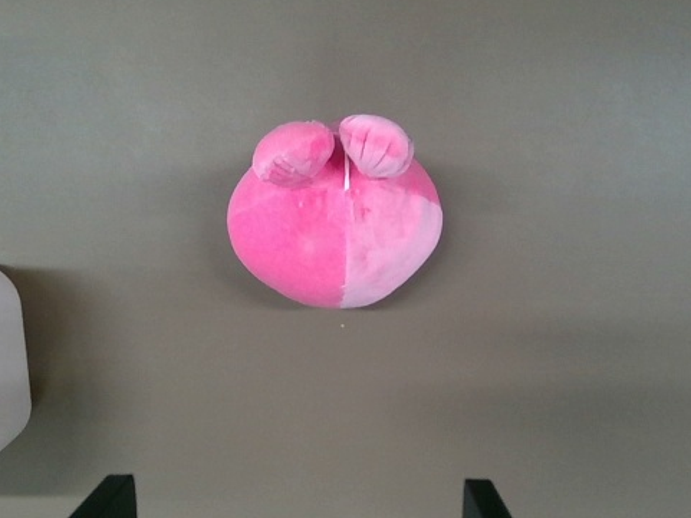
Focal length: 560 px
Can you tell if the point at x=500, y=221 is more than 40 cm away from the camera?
Yes.
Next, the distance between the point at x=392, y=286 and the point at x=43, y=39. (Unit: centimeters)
41.8 cm.
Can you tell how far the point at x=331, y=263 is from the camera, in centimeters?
44.0 cm.
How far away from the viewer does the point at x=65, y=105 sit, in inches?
21.9 in.
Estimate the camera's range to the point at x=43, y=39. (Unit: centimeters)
55.1 cm.
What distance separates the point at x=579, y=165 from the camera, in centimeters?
56.2 cm.
